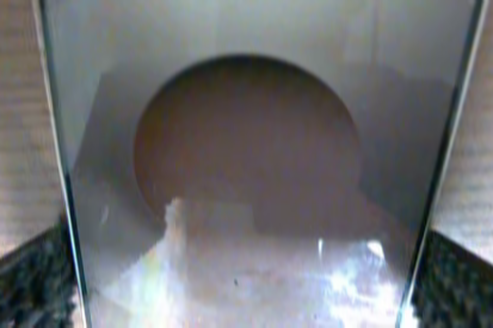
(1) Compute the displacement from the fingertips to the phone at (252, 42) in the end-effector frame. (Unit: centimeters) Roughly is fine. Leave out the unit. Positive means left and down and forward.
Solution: 0, -5, 0
